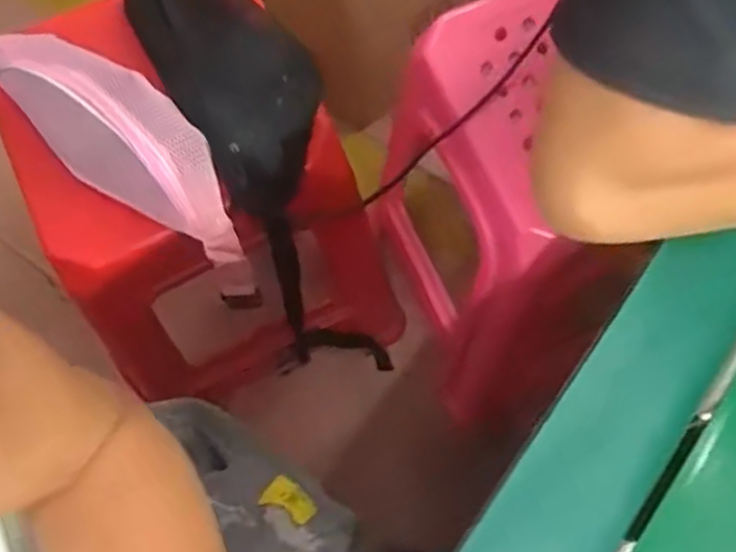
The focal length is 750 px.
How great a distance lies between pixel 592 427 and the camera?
0.318 m

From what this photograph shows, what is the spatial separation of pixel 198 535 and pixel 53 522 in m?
0.073

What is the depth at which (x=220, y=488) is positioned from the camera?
508 mm

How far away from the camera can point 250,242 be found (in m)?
0.753

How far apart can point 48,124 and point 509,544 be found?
571mm

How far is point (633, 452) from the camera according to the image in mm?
313

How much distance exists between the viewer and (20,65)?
669 mm

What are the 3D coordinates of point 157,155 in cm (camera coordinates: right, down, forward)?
(-17.4, -10.0, 61.6)

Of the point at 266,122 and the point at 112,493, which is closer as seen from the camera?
the point at 112,493

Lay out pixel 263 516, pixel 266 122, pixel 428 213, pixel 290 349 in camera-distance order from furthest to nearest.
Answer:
pixel 428 213 > pixel 290 349 > pixel 266 122 > pixel 263 516

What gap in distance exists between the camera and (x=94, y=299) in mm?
718

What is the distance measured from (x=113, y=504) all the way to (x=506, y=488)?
181 mm

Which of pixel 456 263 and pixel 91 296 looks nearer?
pixel 91 296

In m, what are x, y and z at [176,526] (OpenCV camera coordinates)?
(-0.087, 0.113, 0.337)

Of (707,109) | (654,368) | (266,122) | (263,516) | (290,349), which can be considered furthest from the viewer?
(290,349)

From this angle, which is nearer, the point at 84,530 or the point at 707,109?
the point at 707,109

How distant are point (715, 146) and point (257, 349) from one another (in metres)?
0.728

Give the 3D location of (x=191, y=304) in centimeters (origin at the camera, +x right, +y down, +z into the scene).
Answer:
(-21.6, 3.5, 91.5)

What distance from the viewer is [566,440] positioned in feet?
1.044

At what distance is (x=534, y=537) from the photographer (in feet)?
1.008

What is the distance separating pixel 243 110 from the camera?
0.698 metres

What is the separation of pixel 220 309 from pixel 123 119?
351 mm

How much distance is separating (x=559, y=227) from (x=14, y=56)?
1.832 ft
